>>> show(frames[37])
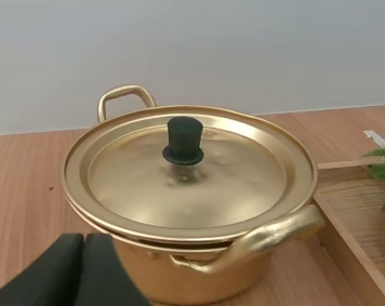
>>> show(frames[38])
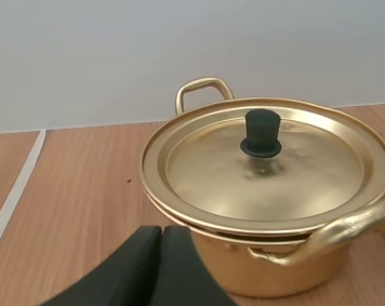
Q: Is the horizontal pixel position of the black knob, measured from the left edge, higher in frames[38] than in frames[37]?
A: yes
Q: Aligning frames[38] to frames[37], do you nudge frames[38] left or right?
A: left
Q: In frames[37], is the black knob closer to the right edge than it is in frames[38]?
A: no
